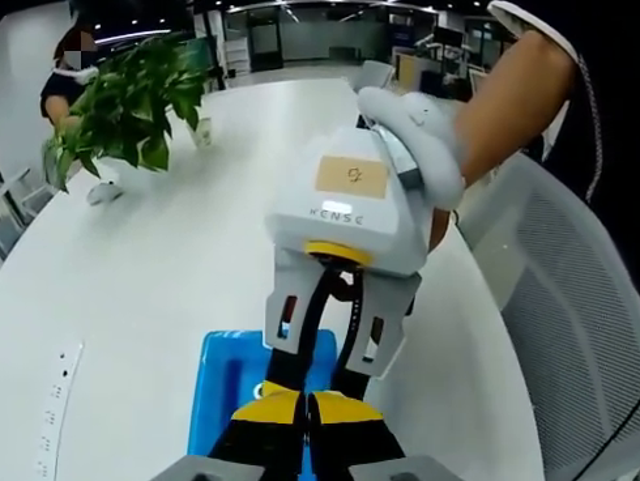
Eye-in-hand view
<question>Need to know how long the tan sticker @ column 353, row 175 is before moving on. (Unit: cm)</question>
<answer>2.4 cm.</answer>
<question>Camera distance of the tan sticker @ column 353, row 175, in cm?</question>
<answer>9.1 cm.</answer>
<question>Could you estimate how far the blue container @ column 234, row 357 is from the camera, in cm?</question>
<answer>26.8 cm.</answer>
